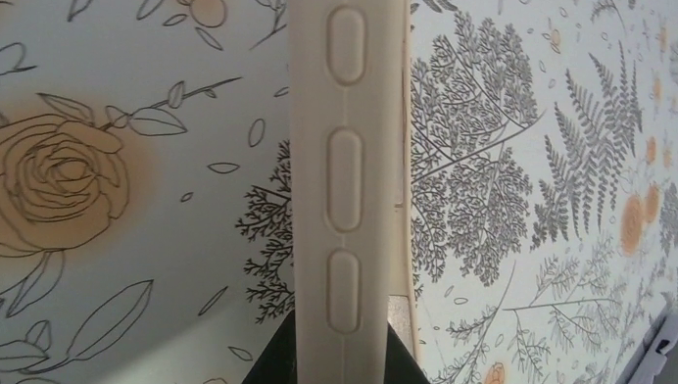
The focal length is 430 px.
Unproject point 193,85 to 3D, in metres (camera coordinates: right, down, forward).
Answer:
(-0.033, -0.024, 0.094)

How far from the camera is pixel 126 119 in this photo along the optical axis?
86 mm

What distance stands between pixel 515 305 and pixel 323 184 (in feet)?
0.580

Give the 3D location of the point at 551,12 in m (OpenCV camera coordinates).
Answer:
(0.098, -0.083, 0.194)

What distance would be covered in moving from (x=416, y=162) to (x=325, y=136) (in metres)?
0.101

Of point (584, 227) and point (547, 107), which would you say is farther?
point (584, 227)

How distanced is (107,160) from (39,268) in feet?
0.079

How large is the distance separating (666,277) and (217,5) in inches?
16.02

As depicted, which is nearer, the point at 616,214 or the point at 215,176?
the point at 215,176

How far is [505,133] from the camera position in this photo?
178 millimetres

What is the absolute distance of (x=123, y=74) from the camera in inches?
3.34

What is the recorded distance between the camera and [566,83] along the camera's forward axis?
8.27 inches

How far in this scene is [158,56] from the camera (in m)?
0.089

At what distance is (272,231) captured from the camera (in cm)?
11.1

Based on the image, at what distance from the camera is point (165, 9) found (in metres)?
0.089

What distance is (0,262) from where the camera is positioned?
0.075m
